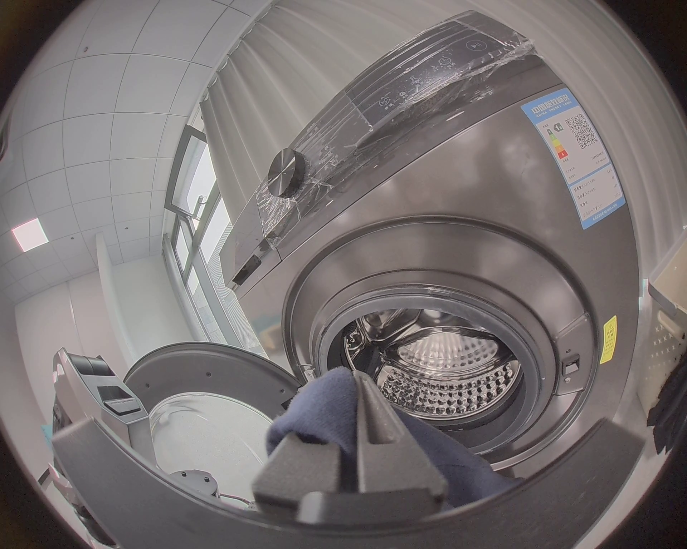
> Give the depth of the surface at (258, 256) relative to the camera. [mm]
282 millimetres.
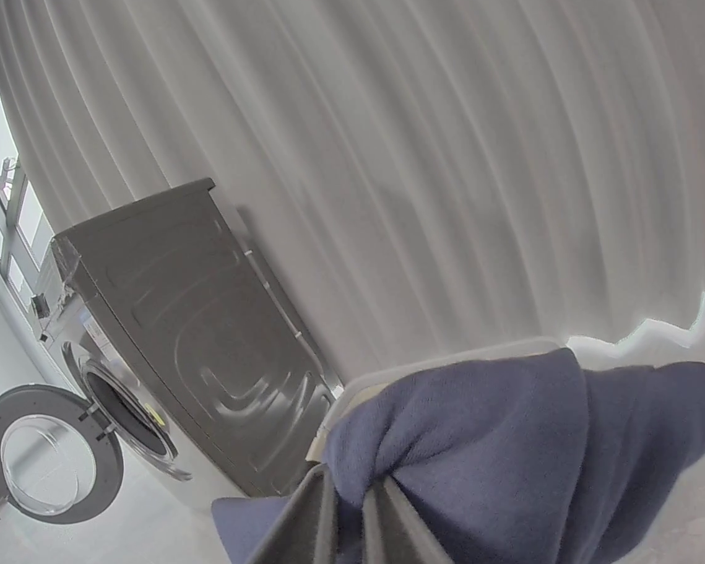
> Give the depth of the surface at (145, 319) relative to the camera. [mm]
518 millimetres.
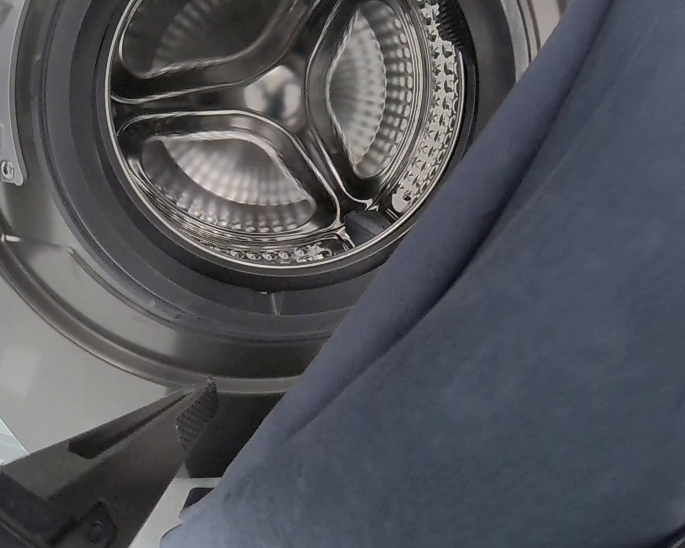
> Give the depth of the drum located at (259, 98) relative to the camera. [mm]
378 millimetres.
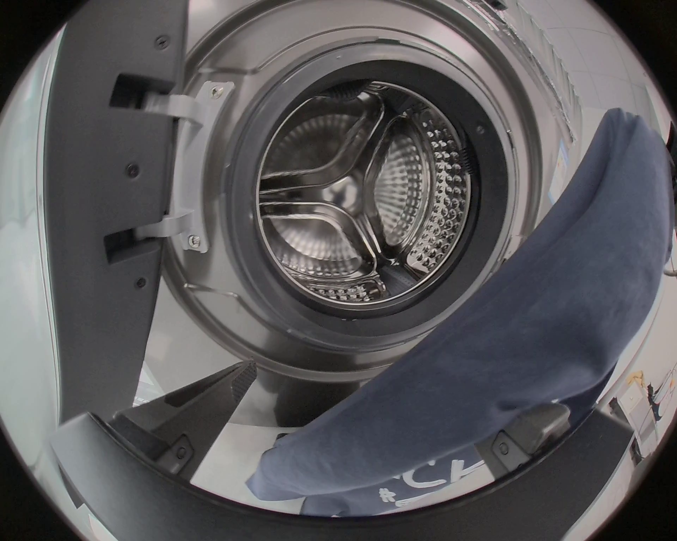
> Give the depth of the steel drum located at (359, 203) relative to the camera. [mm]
443 millimetres.
